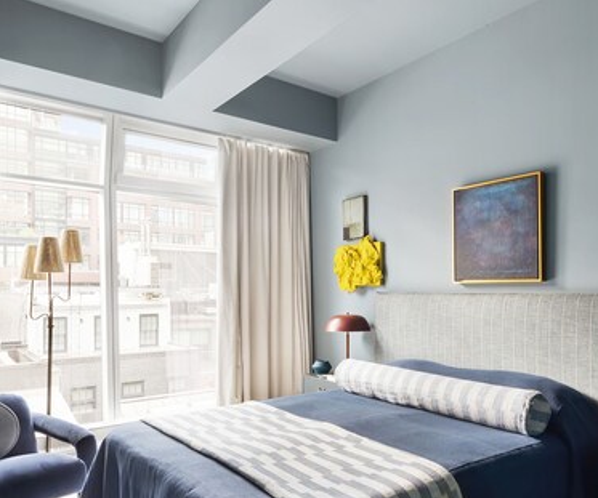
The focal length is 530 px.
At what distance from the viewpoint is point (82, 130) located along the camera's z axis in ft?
13.2

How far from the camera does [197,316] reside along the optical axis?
4.40m

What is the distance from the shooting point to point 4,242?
12.1 feet

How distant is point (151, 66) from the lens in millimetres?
3707

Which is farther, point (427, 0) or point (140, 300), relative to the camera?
point (140, 300)

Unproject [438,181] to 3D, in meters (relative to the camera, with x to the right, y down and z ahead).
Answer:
(0.96, -0.45, 3.61)

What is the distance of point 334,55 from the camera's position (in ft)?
12.6

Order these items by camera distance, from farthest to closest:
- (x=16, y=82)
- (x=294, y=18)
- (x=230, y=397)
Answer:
(x=230, y=397)
(x=16, y=82)
(x=294, y=18)

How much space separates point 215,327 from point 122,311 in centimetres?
76

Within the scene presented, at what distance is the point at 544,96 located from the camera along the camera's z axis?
2991mm

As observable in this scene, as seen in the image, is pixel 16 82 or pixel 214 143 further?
pixel 214 143

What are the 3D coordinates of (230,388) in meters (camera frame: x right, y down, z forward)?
(-0.56, 1.16, 4.25)

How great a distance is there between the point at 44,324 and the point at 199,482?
241cm

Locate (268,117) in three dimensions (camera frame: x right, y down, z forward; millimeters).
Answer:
(-222, -990, 4224)

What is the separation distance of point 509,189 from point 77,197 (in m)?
2.97

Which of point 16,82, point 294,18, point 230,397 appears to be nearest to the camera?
point 294,18

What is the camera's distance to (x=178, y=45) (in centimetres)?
350

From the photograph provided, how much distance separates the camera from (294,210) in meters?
4.74

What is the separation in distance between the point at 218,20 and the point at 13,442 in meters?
2.59

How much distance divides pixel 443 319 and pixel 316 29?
1.85 m

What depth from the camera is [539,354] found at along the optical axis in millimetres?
2741

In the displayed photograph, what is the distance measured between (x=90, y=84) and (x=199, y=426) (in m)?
2.28
